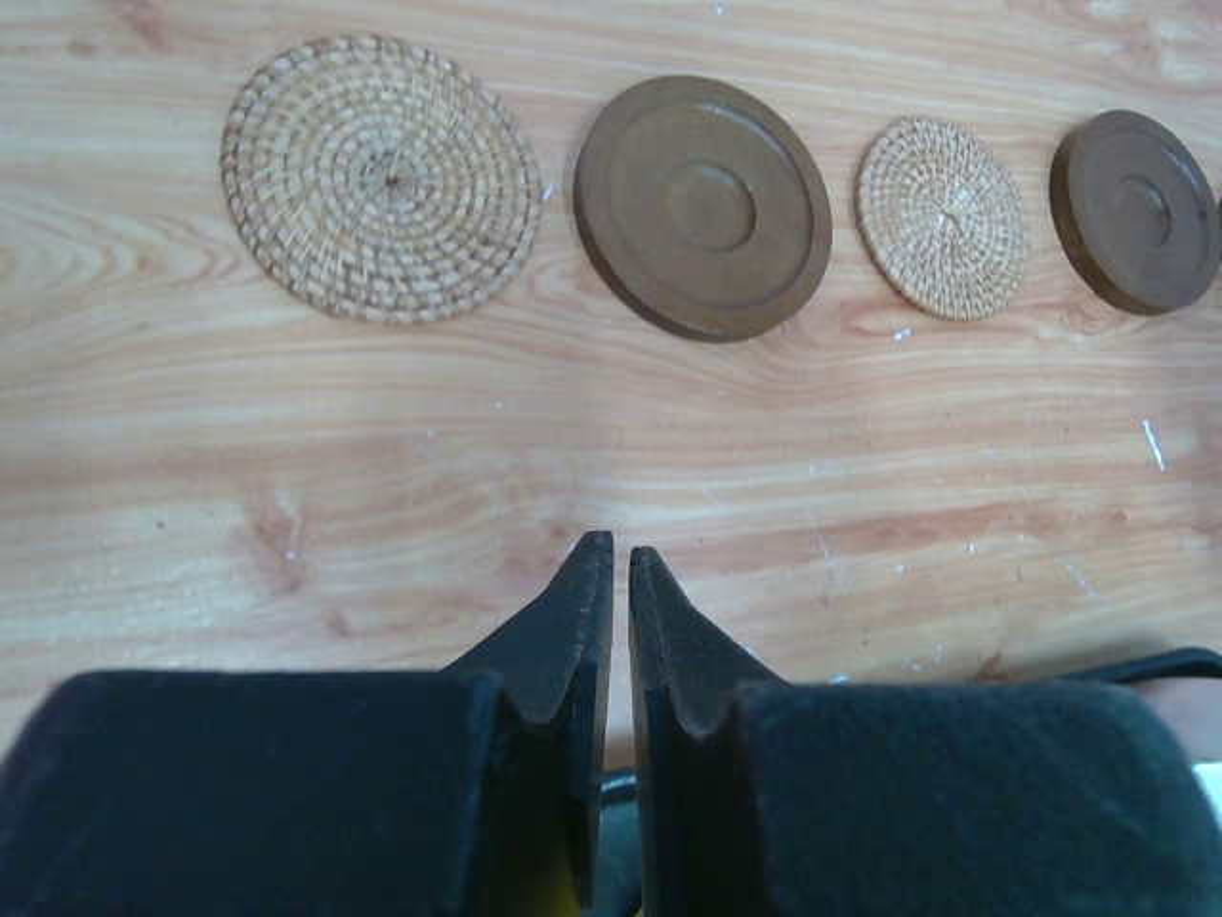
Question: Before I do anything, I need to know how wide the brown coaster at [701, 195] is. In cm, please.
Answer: 11

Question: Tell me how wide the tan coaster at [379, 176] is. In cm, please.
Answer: 11

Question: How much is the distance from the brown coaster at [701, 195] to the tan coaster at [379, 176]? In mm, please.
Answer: 124

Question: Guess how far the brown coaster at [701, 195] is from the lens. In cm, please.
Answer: 30

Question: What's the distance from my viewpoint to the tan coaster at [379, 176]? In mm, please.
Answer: 258

